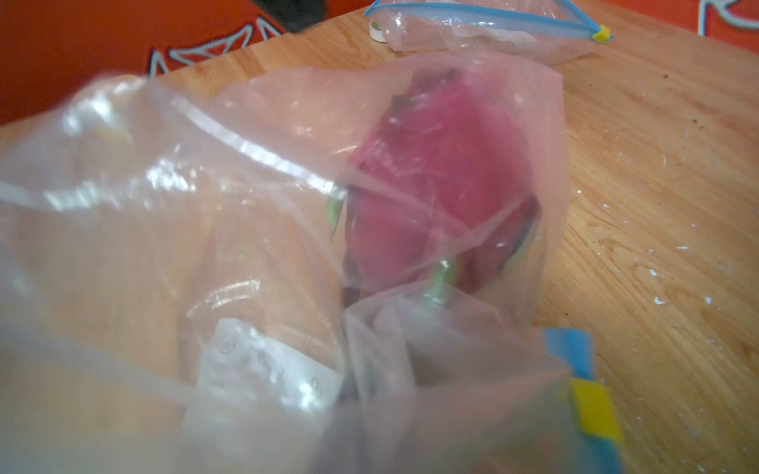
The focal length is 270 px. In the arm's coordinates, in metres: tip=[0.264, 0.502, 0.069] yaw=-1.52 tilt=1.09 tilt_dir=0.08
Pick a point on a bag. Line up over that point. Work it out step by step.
Bag: pixel (546, 32)
Going straight down, the gripper lands at: (378, 398)
Gap right in the image ~ 0.160 m
Gap up in the image ~ 0.270 m
Image right, in the arm's axes = (cos(yaw), sin(yaw)) = (cos(-1.52), sin(-1.52)) = (0.051, -0.999)
Image up, in the arm's axes = (-sin(yaw), cos(yaw)) = (0.999, 0.051)
Move = gap right * image right + gap up * image up = 0.160 * (0.051, -0.999) + 0.270 * (0.999, 0.051) = (0.278, -0.146) m
Goal = tip + move = (0.264, 0.502) + (0.278, -0.146) = (0.542, 0.356) m
Length of the move = sqrt(0.278**2 + (-0.146)**2) = 0.314 m
Lined up to begin with (within 0.02 m)? 0.314 >= 0.02, so no
